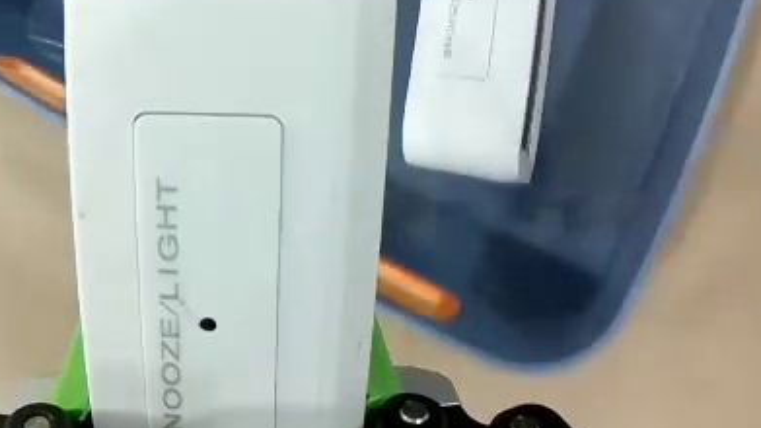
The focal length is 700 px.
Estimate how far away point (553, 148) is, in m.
0.32
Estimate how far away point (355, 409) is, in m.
0.11
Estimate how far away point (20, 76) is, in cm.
36.9
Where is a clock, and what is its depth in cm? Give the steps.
Pixel: (226, 248)
Edge pixels: (72, 219), (380, 219)
Apparent span = 380 − 72 = 308 px
Real span ≈ 4.4 cm
Distance from the camera = focal length × real span / apparent span = 700 × 4.4 / 308 = 10.0 cm
